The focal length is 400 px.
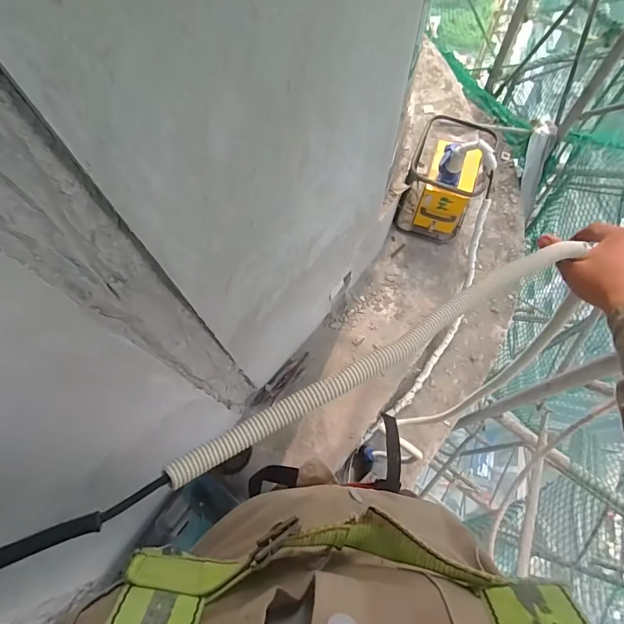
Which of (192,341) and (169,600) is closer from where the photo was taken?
(169,600)

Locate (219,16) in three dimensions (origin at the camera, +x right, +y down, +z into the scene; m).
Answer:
(-0.089, -0.285, 0.385)

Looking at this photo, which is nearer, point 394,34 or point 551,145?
point 394,34

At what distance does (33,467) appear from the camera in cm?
64.1

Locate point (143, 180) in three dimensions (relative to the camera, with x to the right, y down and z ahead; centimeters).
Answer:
(-18.4, -14.3, 43.6)

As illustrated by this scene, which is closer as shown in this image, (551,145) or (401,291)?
(401,291)

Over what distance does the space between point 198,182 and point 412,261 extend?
3.656 ft

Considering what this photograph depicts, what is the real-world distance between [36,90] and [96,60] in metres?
0.056

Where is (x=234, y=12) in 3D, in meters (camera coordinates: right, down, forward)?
(-0.077, -0.297, 0.396)

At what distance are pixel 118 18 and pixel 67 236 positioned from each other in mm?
213

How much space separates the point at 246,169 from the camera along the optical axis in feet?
1.835

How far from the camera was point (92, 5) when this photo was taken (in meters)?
0.300

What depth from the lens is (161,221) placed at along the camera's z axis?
48.7 cm

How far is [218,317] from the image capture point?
2.547 feet

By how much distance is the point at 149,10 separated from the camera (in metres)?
0.335

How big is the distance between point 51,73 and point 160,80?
10.2cm

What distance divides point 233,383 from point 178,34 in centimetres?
82.9

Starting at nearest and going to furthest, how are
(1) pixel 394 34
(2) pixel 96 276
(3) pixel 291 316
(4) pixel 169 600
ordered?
(4) pixel 169 600
(2) pixel 96 276
(1) pixel 394 34
(3) pixel 291 316

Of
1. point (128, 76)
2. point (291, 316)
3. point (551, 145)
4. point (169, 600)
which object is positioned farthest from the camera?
point (551, 145)

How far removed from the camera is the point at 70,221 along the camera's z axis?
0.414 m

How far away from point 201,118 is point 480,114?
6.688ft

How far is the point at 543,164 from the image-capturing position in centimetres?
176.3

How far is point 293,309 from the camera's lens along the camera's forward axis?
109.4cm
